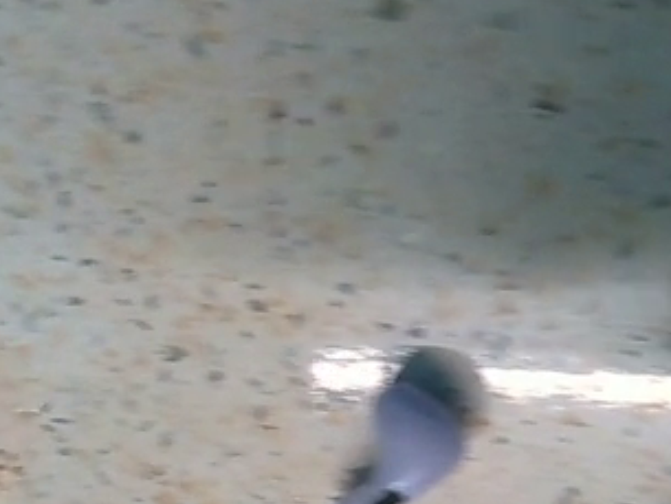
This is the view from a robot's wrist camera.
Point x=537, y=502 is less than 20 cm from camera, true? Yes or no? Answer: yes
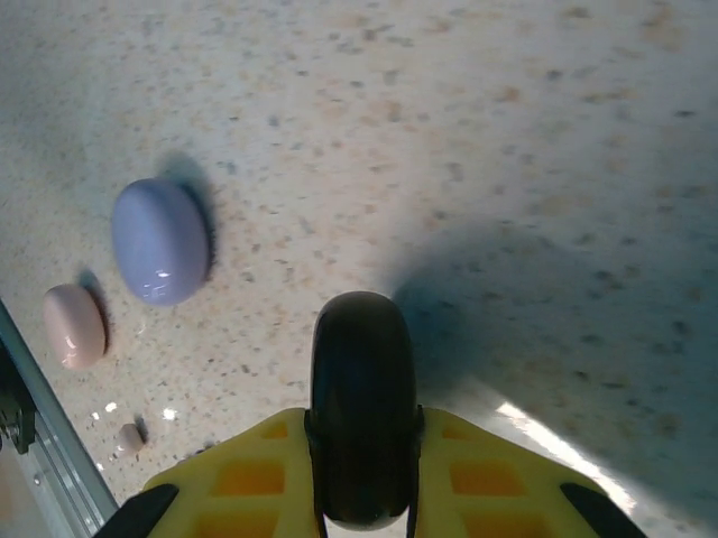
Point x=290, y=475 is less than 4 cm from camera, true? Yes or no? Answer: no
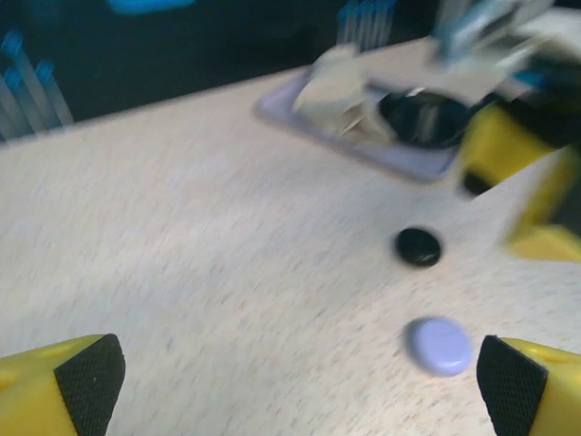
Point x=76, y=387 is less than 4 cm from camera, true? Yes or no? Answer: no
